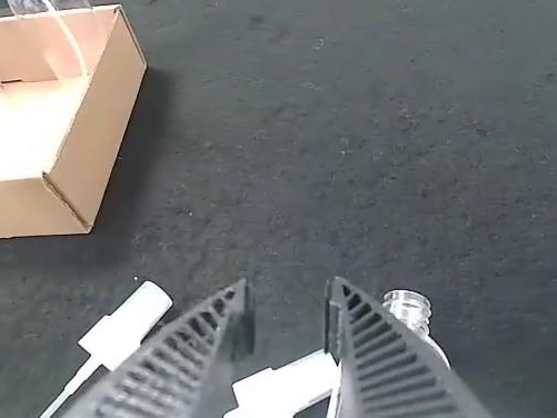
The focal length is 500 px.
From the viewpoint of this photo, the surface at (41, 381) is 0.239 m away.
The distance between the camera and the surface at (457, 198) comes out to 0.248 m.
Comparing the surface at (507, 358) with the surface at (439, 95), the object at greater depth is the surface at (439, 95).
From the viewpoint of this photo, the surface at (169, 245) is 0.266 m away.
The distance between the camera and the surface at (110, 354) comes out to 0.226 m.
